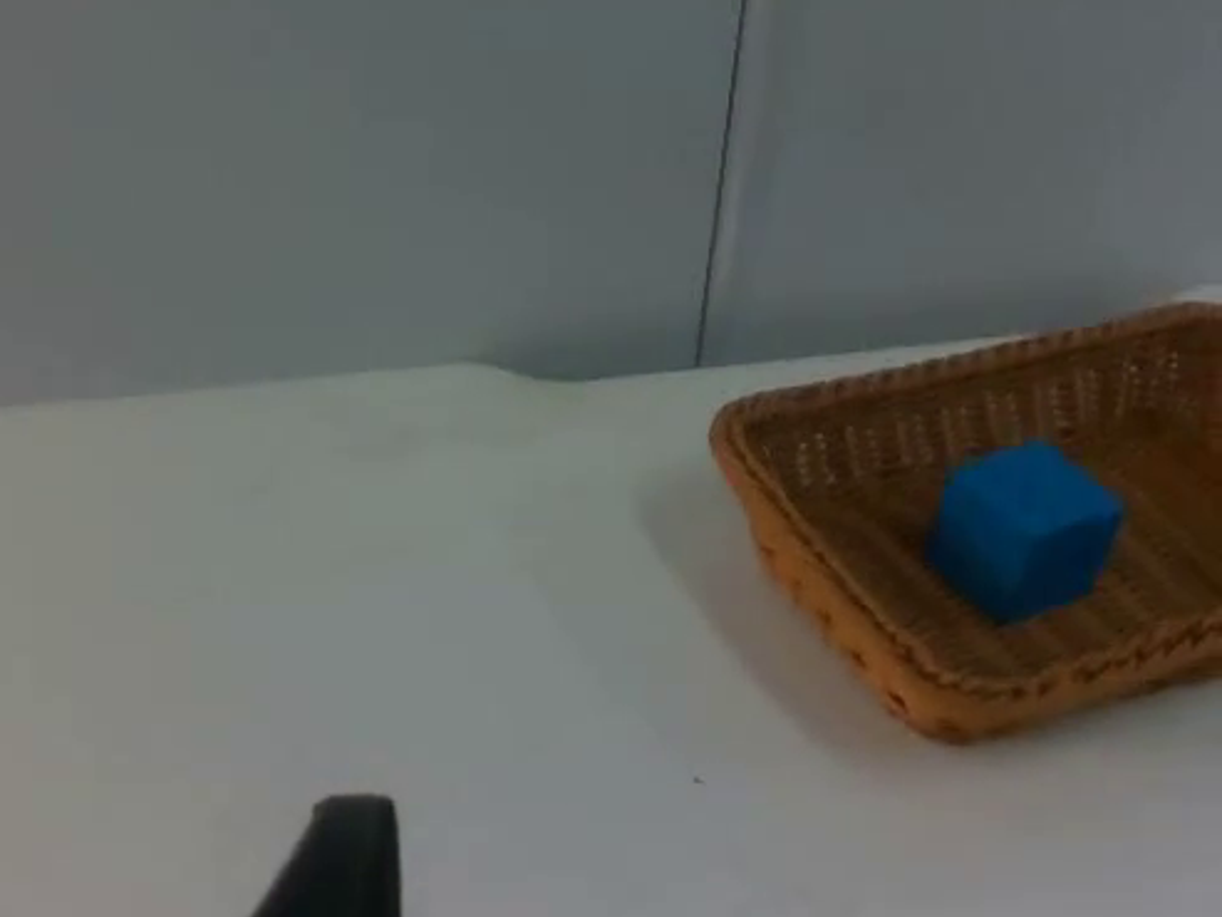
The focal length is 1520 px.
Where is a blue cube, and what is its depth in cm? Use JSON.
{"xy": [1027, 526], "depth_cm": 59.9}
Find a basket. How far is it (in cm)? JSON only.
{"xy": [839, 464], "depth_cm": 68.5}
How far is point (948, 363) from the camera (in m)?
0.694
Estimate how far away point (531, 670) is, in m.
0.626
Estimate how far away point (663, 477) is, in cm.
73.2
